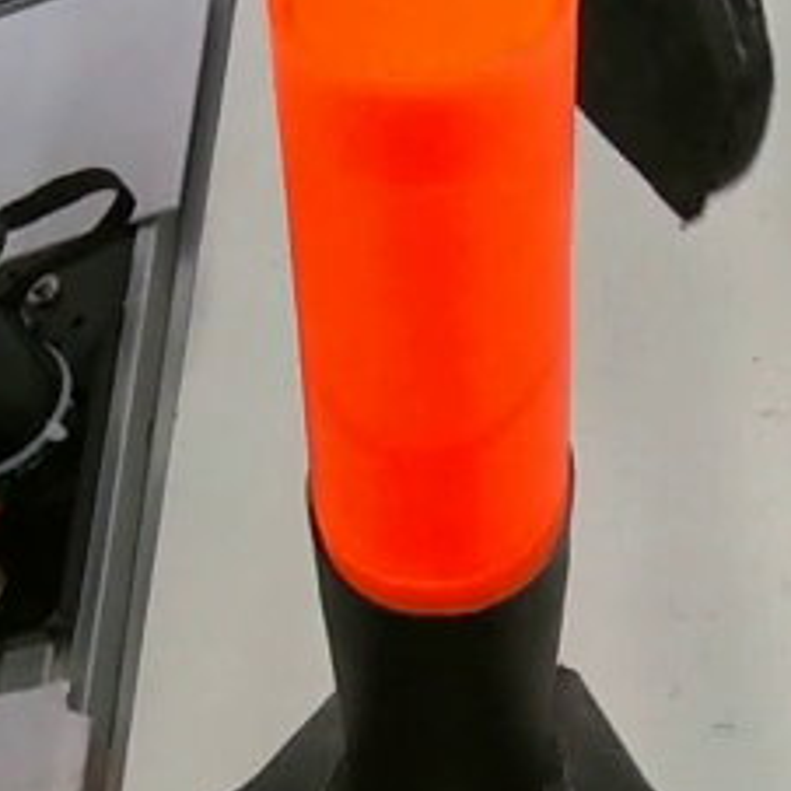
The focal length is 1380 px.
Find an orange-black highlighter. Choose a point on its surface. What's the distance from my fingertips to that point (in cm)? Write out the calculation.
Where the fingertips would meet: pixel (471, 698), depth ~ 14.9 cm
Orange-black highlighter: pixel (425, 15), depth ~ 6.3 cm
Forward = object depth - fingertip depth = 6.3 - 14.9 = -8.6 cm
Right of the fingertips ~ 0.1 cm
Down from the fingertips ~ -4.1 cm
Straight-line distance = sqrt(forward**2 + right**2 + down**2) = sqrt((-8.6)**2 + 0.1**2 + (-4.1)**2) = 9.5 cm
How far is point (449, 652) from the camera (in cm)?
8.7
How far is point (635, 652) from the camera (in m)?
0.423
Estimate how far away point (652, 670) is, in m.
0.418
